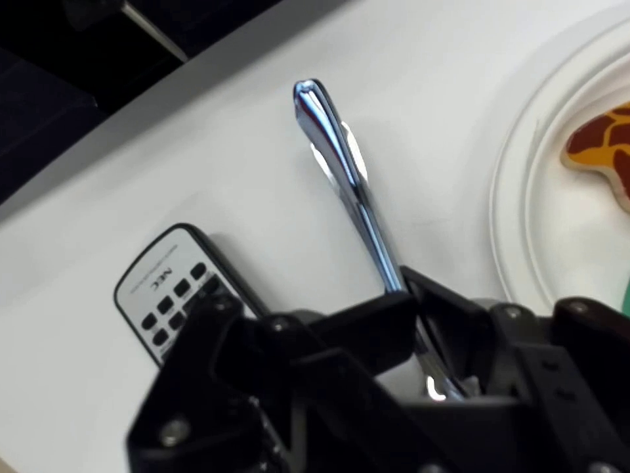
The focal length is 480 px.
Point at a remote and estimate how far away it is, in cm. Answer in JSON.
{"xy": [179, 273], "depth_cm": 20.3}
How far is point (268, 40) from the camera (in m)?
0.230
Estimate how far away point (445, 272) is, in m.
0.192
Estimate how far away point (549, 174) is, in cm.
18.0
